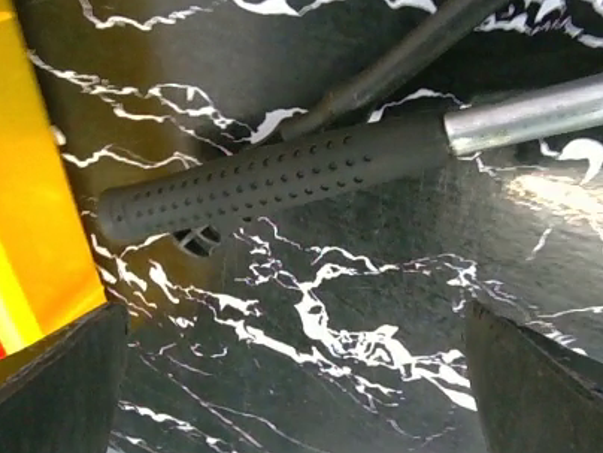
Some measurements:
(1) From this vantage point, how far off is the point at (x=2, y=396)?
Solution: about 3.4 inches
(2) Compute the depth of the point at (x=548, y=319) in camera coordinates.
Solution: about 7.7 inches
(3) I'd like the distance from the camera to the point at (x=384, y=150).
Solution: about 6.2 inches
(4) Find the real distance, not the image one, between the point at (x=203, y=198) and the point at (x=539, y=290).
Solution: about 4.5 inches
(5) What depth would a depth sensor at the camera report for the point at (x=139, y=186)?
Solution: about 7.9 inches
